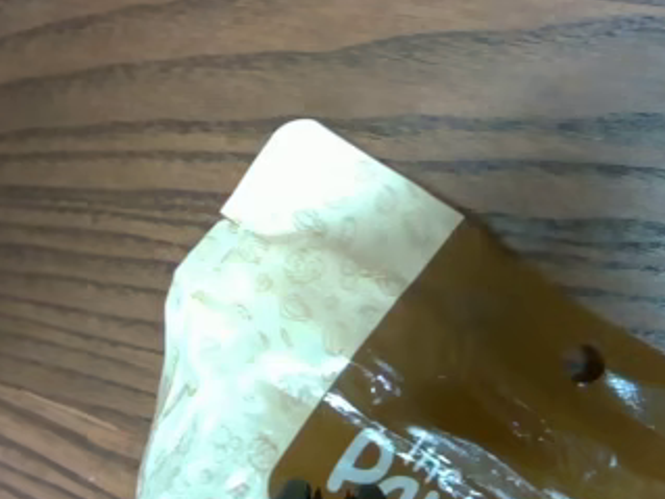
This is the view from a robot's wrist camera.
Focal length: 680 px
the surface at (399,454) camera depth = 0.12 meters
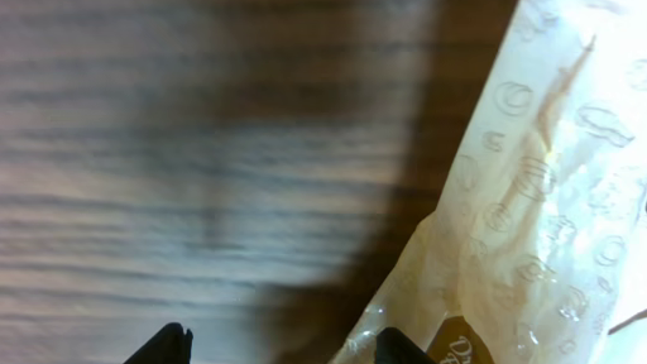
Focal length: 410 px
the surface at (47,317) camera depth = 0.12 meters
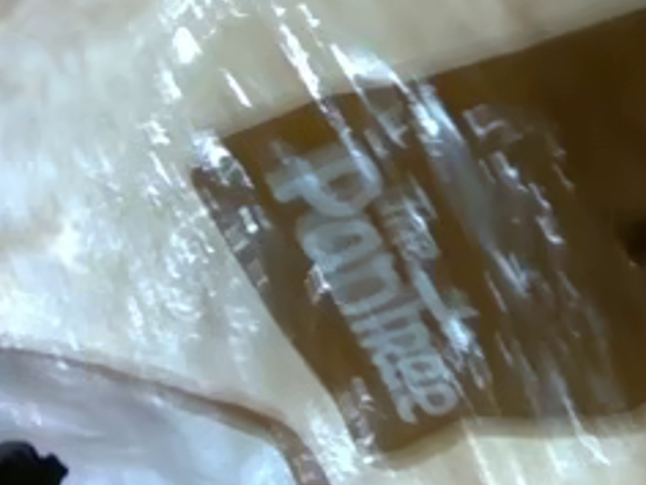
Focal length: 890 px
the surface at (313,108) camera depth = 0.11 meters
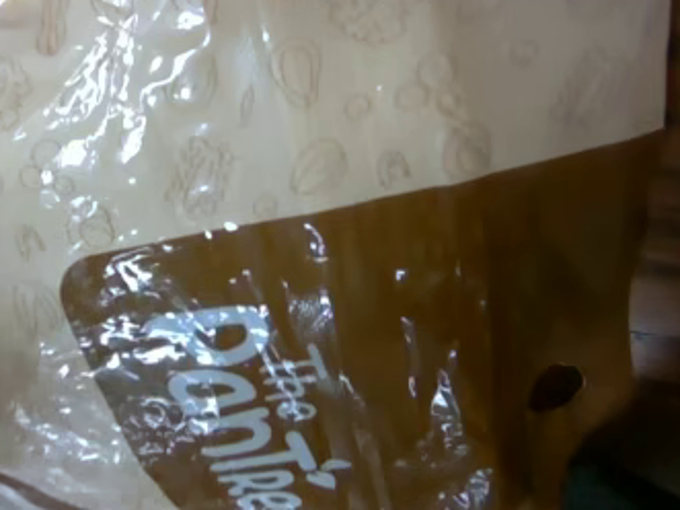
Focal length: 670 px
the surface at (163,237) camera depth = 0.08 meters
